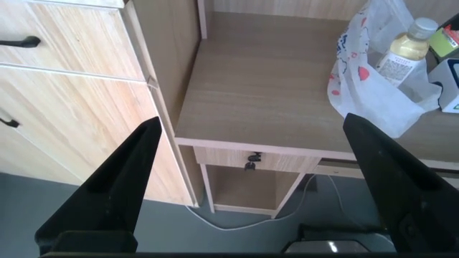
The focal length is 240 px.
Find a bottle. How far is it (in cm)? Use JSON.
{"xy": [407, 52], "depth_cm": 42.3}
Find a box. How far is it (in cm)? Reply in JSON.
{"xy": [443, 74], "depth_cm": 50.7}
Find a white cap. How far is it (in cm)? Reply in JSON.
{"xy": [423, 29], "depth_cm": 39.4}
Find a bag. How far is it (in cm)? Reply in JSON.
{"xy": [363, 95], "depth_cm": 45.2}
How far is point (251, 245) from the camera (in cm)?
99.9
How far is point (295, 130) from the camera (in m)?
0.478
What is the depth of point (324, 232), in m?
1.022
